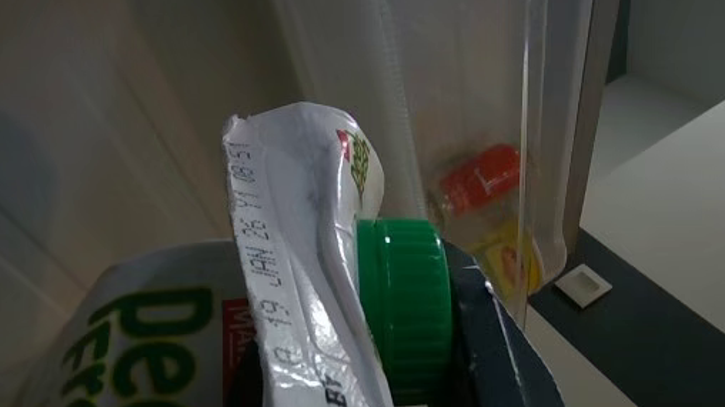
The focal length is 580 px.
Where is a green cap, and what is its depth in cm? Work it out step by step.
Position in the image: (404, 286)
Edges: (397, 218), (416, 403)
Apparent size = sqrt((416 - 397)^2 + (403 - 218)^2) = 186 px
Real size: about 2.7 cm
Distance from the camera = focal length * real size / apparent size = 580 * 2.7 / 186 = 8.4 cm
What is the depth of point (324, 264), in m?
0.077
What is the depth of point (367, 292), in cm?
7.9
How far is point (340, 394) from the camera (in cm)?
6.4
